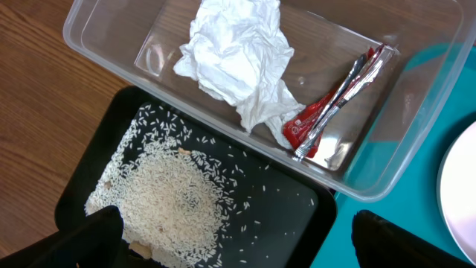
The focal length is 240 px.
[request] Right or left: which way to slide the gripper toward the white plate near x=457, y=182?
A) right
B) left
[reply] A
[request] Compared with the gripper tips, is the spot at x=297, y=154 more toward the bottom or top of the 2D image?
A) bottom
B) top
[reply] B
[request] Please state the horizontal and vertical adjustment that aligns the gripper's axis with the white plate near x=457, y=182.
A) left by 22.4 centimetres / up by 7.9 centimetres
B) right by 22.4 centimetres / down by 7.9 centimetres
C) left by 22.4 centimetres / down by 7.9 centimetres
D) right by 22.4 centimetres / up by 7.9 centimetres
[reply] B
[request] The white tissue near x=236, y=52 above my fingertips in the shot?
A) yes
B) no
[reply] A
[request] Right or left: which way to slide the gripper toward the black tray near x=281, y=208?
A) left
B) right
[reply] B
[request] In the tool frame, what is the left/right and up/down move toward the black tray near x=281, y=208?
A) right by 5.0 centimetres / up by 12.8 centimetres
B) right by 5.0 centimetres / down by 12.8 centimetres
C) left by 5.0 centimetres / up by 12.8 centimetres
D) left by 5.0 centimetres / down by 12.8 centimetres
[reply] B
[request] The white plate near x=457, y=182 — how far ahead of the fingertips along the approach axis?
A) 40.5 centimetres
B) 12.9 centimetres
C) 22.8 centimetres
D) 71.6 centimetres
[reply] B
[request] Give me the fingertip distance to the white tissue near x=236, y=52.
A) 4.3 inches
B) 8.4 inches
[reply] B
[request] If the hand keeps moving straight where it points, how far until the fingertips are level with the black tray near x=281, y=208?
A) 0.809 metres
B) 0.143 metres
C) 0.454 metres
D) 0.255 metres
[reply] B
